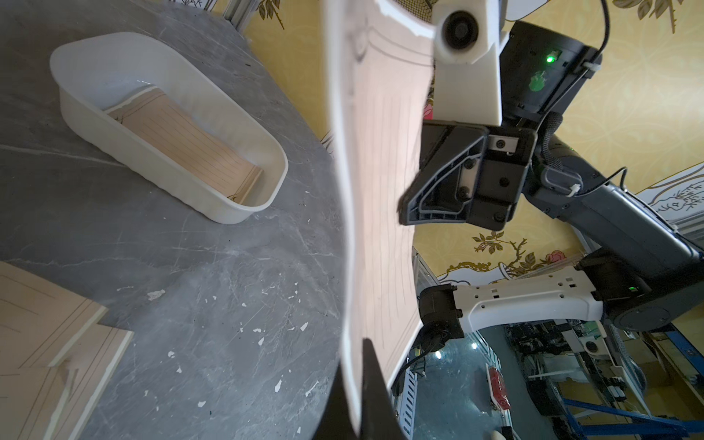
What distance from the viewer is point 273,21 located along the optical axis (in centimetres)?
63.7

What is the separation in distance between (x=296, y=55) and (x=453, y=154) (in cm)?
65.5

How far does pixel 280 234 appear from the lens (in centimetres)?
41.4

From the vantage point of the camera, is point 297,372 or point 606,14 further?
point 606,14

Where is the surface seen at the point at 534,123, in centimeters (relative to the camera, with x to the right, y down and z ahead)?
(14.2, -6.7, 19.4)

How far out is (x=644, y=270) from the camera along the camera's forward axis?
0.988 ft

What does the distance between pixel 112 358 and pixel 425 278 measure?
68.1 centimetres

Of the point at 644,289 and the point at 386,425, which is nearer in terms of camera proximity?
the point at 386,425

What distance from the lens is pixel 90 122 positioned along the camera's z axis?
24.8 centimetres

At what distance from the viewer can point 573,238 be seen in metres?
0.63

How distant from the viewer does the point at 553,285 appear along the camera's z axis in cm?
37.1

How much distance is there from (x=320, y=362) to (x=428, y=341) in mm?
202

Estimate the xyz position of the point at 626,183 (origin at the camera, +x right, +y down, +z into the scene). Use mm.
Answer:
(616, -61, 554)

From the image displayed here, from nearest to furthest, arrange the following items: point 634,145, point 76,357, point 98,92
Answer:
point 76,357 < point 98,92 < point 634,145

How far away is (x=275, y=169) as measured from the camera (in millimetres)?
415

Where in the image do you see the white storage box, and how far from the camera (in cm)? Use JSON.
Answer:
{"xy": [69, 57], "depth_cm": 24.3}

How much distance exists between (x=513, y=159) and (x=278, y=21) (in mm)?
710

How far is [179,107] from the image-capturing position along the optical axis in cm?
38.4
